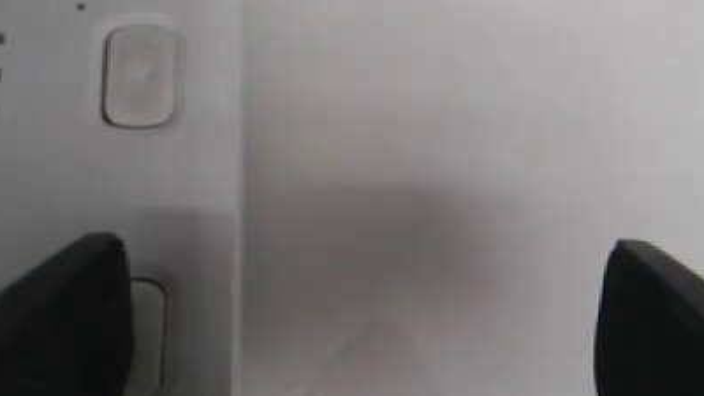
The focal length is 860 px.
gripper has to go right for the switch?
=> No
